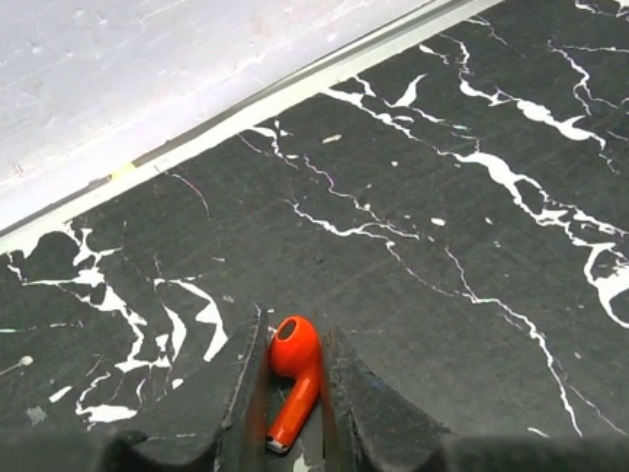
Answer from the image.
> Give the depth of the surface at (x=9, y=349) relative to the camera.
Approximately 0.162 m.
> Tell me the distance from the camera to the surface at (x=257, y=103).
Approximately 0.230 m.
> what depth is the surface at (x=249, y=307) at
Approximately 0.164 m.
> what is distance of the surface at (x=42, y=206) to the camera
Approximately 0.213 m.
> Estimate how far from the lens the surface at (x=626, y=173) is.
Approximately 0.185 m.
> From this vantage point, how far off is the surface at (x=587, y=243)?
Approximately 0.168 m.
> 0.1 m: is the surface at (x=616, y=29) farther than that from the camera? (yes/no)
Yes.
